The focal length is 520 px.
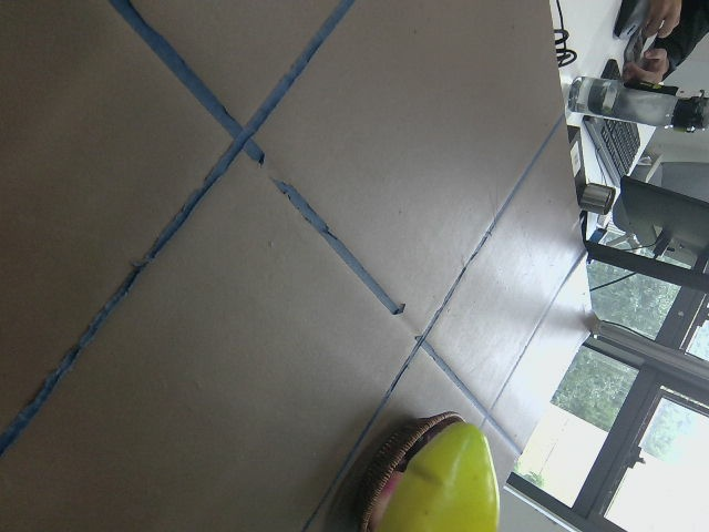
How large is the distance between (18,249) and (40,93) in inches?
3.24

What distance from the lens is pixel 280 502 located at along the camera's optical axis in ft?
1.79

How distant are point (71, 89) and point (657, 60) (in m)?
1.32

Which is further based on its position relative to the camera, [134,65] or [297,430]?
[297,430]

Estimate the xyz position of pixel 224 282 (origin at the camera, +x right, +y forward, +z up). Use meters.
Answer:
(-0.098, 0.386, -0.010)

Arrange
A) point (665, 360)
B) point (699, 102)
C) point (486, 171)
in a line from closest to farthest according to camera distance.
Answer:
1. point (486, 171)
2. point (699, 102)
3. point (665, 360)

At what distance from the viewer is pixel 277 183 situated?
0.39 meters

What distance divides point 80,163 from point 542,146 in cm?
62.4

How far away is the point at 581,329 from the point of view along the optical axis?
1.29m

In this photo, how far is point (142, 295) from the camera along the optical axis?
338 millimetres

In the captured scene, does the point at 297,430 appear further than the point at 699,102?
No

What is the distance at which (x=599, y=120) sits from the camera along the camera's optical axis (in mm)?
1111

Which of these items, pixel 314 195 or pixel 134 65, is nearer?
pixel 134 65

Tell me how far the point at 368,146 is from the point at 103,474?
1.079 ft

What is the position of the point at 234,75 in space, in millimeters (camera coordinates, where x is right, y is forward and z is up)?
(-78, 333, 125)

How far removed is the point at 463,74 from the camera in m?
0.53

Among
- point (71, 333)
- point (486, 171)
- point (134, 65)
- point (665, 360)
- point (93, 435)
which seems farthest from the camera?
point (665, 360)

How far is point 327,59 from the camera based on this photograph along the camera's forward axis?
38.6 cm

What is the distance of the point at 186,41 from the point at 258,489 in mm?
407

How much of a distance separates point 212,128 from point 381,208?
206 mm

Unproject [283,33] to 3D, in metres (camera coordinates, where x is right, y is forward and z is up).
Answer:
(-0.049, 0.349, 0.159)

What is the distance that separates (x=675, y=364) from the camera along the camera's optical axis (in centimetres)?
122.2

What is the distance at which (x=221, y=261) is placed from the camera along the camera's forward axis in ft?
1.23
